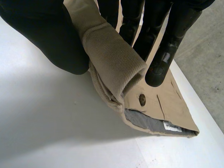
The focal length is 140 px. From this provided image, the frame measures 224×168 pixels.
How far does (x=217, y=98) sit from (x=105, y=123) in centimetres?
58.7

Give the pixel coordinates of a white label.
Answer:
(172, 127)

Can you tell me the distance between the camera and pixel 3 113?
0.442 feet

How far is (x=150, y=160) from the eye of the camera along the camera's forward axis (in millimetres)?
216

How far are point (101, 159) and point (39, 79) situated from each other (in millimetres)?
123

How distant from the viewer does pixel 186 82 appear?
0.63m

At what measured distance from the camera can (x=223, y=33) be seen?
0.56 metres

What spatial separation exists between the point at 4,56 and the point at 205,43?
0.70 meters

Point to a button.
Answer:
(142,100)

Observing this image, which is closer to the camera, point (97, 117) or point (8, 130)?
point (8, 130)

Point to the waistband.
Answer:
[112, 58]

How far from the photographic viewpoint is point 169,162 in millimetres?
244

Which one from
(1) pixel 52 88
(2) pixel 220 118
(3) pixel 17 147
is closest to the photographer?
(3) pixel 17 147

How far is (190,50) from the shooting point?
642mm

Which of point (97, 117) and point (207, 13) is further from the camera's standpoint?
point (207, 13)

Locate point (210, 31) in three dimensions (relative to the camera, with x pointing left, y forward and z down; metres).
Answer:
(-0.414, 0.591, -0.220)

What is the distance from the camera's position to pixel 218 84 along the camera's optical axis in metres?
0.58

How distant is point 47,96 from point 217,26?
2.291 ft

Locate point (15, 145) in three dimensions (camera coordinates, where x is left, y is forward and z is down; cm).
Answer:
(8.8, 12.8, 5.6)

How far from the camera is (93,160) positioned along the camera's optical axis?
0.529ft
